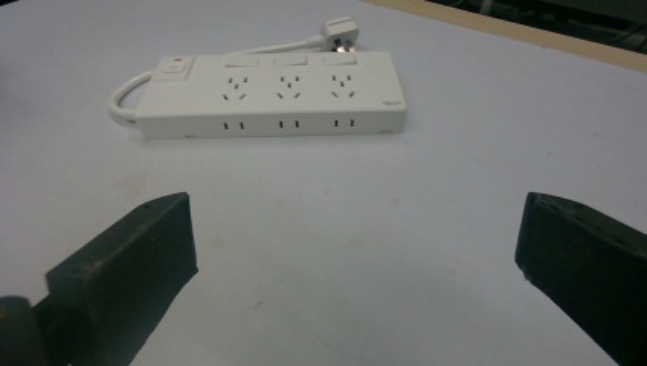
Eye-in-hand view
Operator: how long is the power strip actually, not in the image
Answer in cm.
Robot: 21.3 centimeters
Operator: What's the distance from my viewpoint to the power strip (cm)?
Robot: 26.7 centimeters
